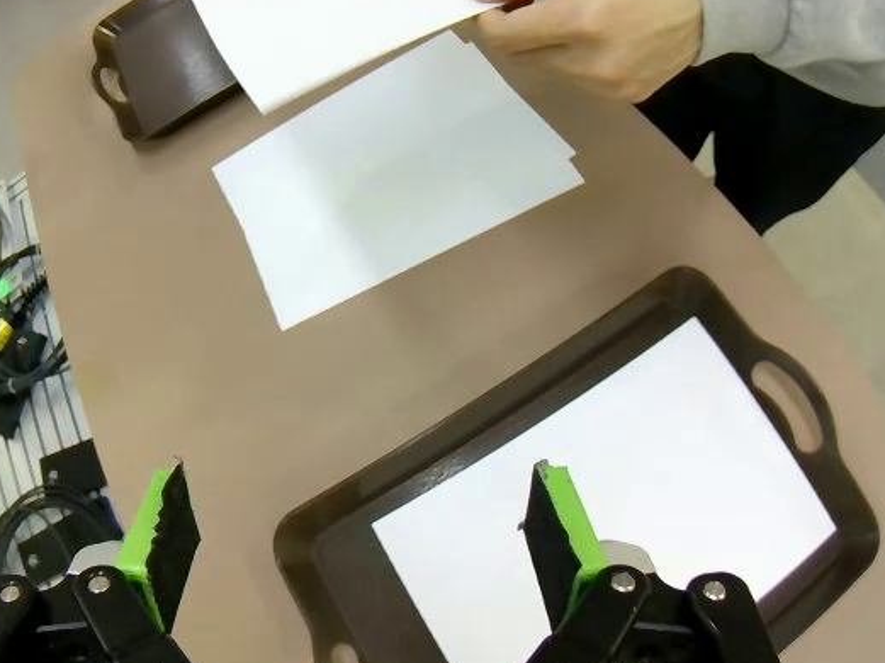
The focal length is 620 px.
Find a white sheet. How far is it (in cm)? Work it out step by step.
Pixel: (425, 153)
Opposite edges: (249, 240), (524, 102)
Span in the image = sqrt((524 - 249)^2 + (240 - 102)^2) = 308 px
Actual span ≈ 29.4 cm
Distance = focal length * actual span / span in the image = 620 * 29.4 / 308 = 59.2 cm
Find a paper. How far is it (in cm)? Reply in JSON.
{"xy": [685, 475], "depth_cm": 39.4}
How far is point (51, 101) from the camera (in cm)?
74.8
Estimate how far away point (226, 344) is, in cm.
52.9
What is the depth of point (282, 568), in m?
0.418
